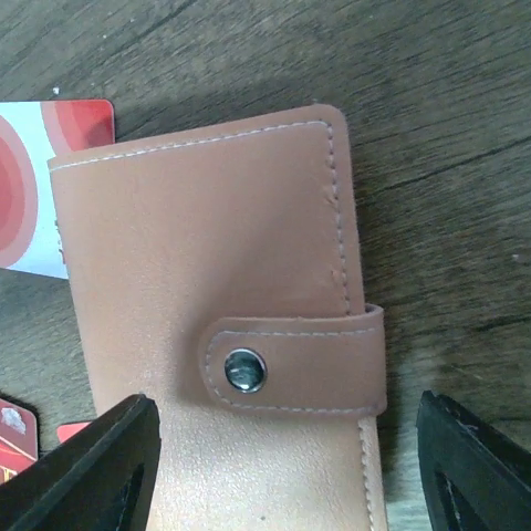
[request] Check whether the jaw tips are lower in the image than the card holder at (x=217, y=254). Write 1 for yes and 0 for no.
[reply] 1
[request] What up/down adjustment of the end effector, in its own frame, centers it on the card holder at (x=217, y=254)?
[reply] 0.034 m up
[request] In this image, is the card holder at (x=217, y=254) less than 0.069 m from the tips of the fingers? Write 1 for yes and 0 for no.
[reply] 1
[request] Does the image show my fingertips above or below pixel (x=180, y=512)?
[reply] above
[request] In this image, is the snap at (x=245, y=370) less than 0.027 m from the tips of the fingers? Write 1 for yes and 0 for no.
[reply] 1
